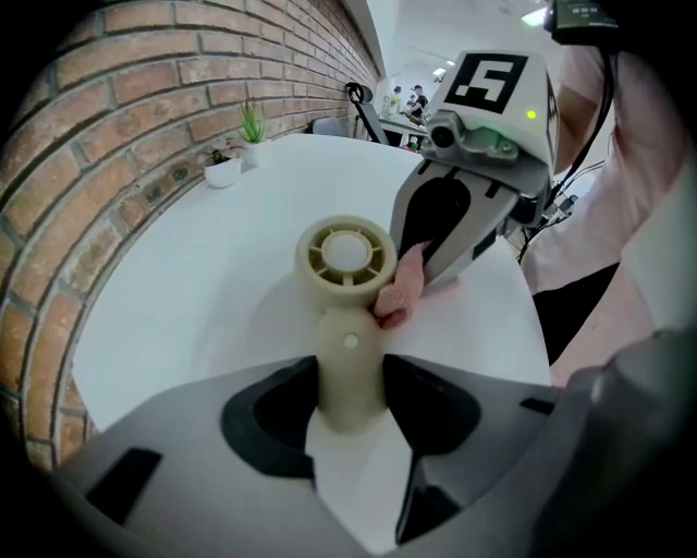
Looking at the point at column 270, row 280 and the point at column 363, row 315, the one further back is the point at column 270, row 280.
Taking depth into account, the point at column 265, row 344 and the point at column 453, row 342 are 15.4 cm apart.
Checking the point at column 453, row 342 against the point at column 365, row 143, the farther from the camera turns out to be the point at column 365, row 143.
